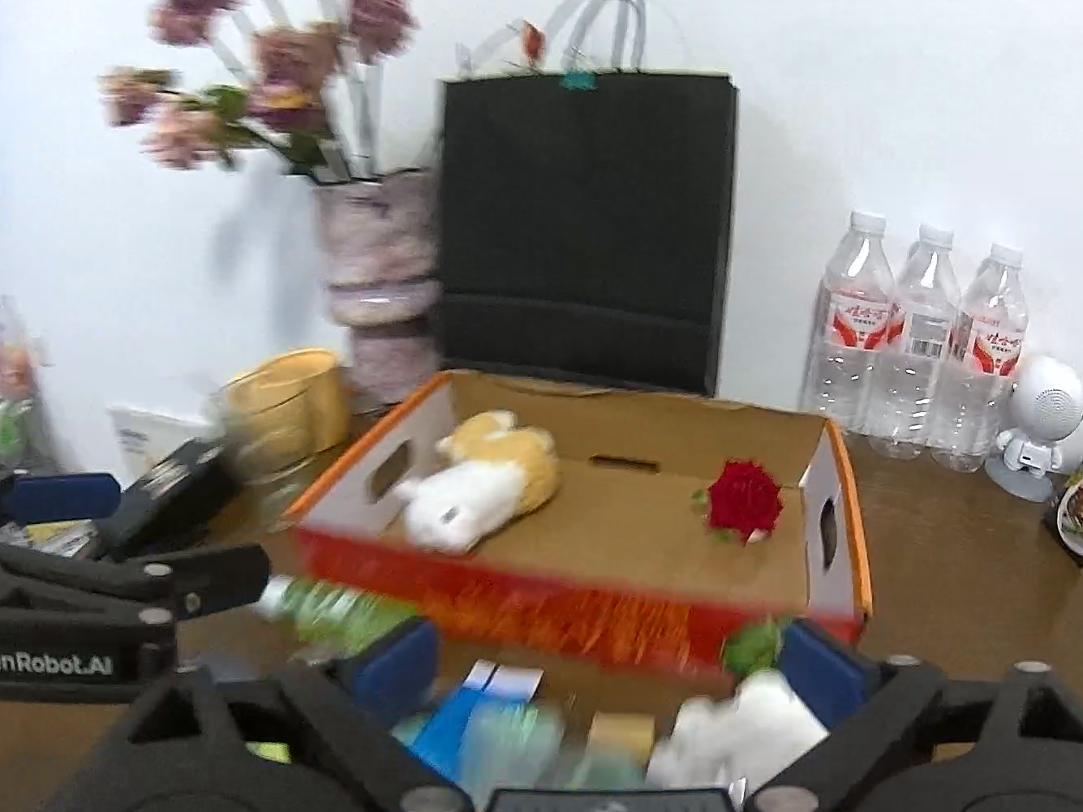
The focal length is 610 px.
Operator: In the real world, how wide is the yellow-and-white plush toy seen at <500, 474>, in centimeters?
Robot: About 12.3 centimeters
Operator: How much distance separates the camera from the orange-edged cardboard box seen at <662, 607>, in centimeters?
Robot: About 28.7 centimeters
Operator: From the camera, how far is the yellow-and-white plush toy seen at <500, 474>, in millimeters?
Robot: About 409 millimeters
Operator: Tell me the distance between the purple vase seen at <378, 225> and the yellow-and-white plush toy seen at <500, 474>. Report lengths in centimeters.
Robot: About 28.7 centimeters
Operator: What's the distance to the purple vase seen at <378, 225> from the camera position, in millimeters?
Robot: About 497 millimeters
